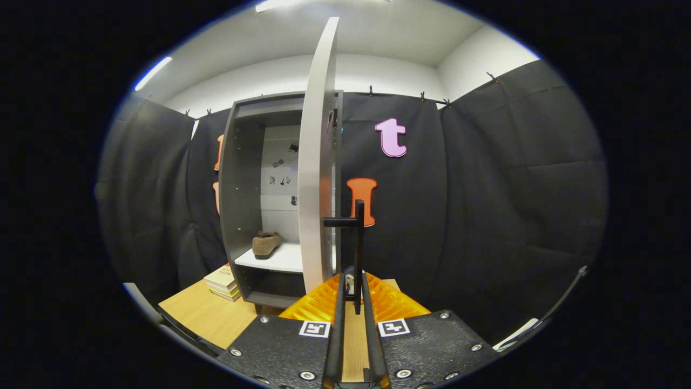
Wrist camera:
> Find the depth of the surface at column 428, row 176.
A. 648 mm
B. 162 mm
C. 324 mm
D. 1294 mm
A
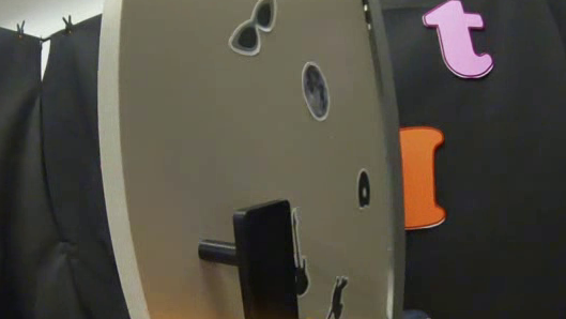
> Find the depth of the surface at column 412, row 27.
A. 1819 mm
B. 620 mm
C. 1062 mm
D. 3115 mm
B
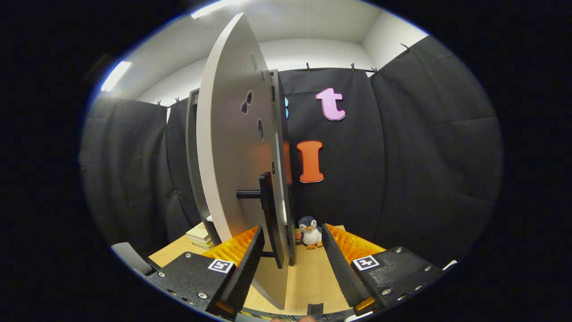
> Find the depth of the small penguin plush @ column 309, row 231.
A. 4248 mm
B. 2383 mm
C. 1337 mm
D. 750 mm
D
